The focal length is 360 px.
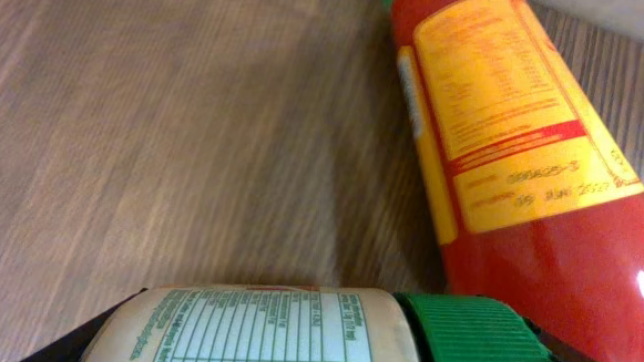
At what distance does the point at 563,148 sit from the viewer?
0.335 ft

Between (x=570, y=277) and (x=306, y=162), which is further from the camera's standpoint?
(x=306, y=162)

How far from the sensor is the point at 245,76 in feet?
0.487

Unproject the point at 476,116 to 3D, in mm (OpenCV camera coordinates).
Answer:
(48, -20, 112)

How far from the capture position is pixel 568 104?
0.350 feet

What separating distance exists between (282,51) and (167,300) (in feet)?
0.376

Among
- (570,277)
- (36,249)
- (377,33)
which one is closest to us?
(570,277)

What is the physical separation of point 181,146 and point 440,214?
100 millimetres

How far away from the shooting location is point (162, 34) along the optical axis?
0.146 meters

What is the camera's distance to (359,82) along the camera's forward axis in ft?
0.510

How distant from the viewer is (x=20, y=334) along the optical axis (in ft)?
0.398

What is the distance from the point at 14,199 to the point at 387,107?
149 mm

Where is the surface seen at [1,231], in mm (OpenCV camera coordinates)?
(-116, 18, 125)

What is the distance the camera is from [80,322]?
0.125 meters

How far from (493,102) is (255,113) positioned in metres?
0.087

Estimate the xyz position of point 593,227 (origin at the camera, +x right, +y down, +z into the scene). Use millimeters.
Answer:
(71, 12, 96)

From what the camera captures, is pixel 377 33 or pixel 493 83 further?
pixel 377 33

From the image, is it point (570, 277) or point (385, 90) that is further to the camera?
point (385, 90)

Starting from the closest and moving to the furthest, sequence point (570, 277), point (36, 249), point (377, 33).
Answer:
point (570, 277)
point (36, 249)
point (377, 33)

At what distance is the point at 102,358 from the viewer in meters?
0.061

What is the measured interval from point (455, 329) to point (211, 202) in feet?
0.327

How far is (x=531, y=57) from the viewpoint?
0.369 ft

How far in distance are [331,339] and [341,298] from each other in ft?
0.039
